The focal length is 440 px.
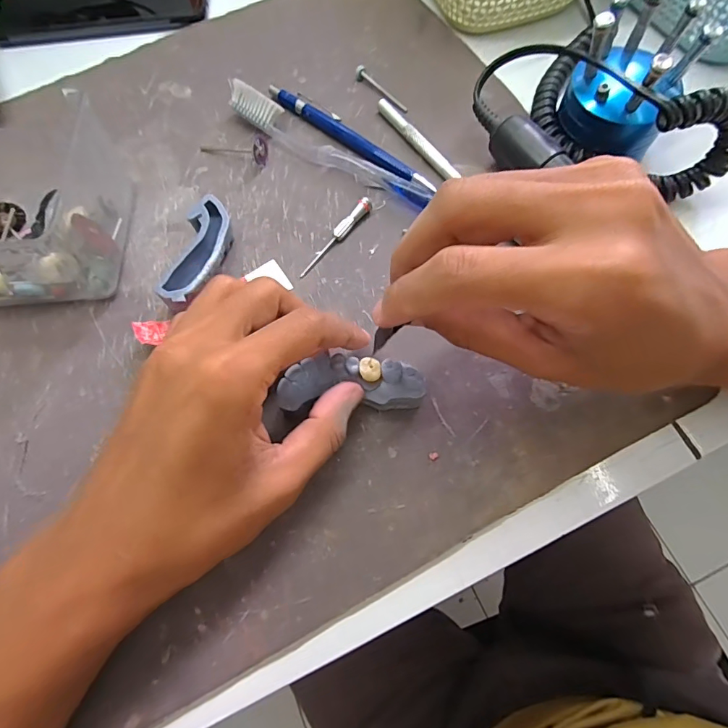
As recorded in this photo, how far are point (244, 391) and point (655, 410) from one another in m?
0.196

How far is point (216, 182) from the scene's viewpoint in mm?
273

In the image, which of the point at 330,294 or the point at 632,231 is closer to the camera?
the point at 632,231

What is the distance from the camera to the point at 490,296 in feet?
0.436

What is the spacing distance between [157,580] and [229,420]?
64mm

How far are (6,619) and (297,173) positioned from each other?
0.254 metres

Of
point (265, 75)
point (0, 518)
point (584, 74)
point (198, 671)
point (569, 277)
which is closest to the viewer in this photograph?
point (569, 277)

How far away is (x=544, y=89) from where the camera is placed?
277mm

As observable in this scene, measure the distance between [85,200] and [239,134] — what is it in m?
0.103

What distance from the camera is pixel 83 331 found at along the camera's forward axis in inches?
9.46

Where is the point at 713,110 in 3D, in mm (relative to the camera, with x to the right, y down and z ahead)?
(170, -124, 212)

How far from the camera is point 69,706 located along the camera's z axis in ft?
0.519

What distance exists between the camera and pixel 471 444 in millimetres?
213

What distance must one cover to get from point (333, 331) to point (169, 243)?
0.136 metres

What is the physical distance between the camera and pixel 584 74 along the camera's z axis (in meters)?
0.243

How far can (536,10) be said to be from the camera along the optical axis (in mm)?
302

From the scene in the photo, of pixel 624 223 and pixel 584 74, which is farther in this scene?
pixel 584 74

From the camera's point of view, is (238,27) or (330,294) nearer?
(330,294)

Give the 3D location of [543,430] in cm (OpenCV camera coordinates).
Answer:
(8.8, 3.3, 21.4)

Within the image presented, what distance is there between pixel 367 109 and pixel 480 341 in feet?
0.663

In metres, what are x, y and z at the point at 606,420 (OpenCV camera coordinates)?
(0.119, 0.028, 0.214)

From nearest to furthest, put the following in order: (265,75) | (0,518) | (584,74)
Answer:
(0,518) < (584,74) < (265,75)

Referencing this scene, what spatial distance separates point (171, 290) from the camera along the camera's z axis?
229 millimetres
